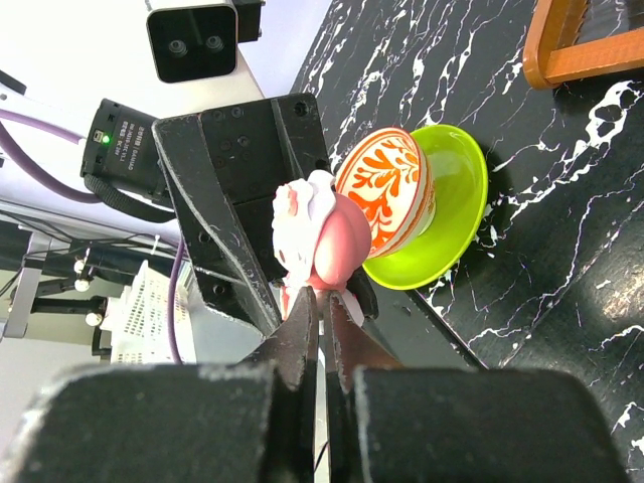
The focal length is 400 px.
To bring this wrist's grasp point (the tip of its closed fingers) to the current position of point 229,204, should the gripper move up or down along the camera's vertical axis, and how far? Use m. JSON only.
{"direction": "up", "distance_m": 0.038}

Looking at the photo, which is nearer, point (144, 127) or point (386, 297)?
point (144, 127)

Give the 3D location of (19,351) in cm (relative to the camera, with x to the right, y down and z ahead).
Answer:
(-121.0, 41.8, 153.8)

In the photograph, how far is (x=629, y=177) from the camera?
0.759ft

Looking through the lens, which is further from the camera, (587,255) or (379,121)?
(379,121)

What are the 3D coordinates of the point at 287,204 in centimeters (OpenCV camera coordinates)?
(-1.5, -1.5, 14.8)

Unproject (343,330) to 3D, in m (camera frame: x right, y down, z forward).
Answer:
(0.005, 0.022, 0.101)

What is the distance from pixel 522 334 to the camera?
260 millimetres

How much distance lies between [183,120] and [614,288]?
251mm

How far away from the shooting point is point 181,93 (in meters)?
0.208

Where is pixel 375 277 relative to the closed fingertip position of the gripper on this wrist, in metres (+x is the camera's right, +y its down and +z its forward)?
(0.048, 0.009, 0.214)

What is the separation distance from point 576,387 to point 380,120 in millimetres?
449

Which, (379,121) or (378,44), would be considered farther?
(378,44)

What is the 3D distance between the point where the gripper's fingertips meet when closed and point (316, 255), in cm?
2.2

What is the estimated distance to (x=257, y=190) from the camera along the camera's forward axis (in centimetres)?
21.5

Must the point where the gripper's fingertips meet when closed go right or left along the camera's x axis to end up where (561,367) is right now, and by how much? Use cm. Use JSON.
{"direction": "right", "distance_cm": 14.4}

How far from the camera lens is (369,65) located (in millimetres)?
500

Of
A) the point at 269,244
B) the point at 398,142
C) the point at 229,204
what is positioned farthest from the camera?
the point at 398,142

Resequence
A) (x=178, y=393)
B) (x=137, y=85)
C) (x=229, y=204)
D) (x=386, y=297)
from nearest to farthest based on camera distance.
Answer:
(x=178, y=393) < (x=229, y=204) < (x=386, y=297) < (x=137, y=85)

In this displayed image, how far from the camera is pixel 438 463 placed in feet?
0.096

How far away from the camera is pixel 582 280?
239 millimetres

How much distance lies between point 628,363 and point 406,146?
21.3cm

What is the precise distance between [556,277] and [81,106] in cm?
70.4

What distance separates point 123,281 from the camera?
1.392 m

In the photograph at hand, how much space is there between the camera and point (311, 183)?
0.153 meters

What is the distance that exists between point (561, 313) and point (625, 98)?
0.140m
